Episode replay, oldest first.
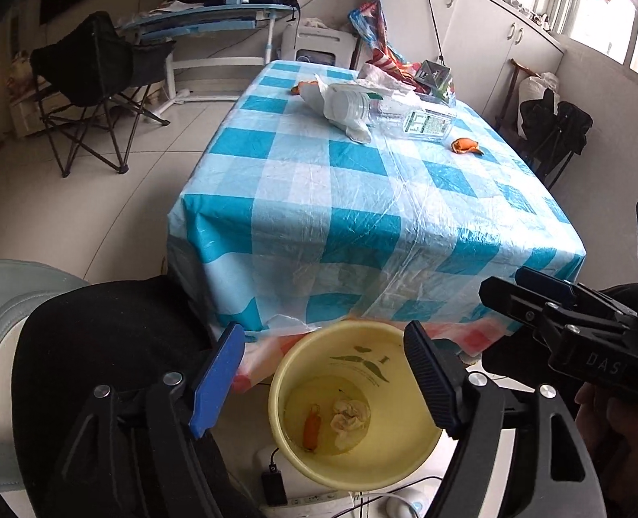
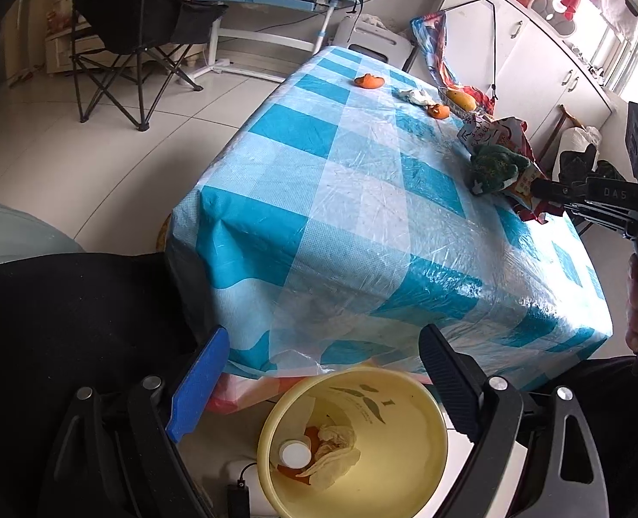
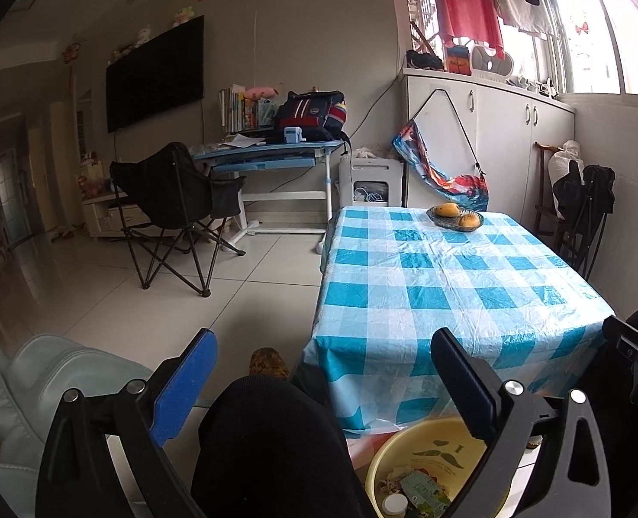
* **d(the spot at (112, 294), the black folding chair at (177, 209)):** 717 millimeters.
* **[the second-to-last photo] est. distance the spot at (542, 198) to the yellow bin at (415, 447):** 337 millimeters.
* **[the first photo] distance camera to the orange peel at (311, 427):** 432 millimeters.
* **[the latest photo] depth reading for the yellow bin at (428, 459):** 379 millimeters.
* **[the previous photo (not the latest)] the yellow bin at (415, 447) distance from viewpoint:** 280 millimeters.
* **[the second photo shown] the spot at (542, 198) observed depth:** 173 millimeters.
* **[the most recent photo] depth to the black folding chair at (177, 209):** 952 millimeters.
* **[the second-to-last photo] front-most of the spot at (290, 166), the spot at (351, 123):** The spot at (290, 166).
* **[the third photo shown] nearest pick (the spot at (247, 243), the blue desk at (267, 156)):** The blue desk at (267, 156).
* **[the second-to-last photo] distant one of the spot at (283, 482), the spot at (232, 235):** The spot at (283, 482).
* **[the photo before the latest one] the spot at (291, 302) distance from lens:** 162 millimeters.
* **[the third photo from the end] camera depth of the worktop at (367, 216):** 193 millimeters.
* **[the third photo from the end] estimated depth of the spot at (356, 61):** 1065 millimeters.
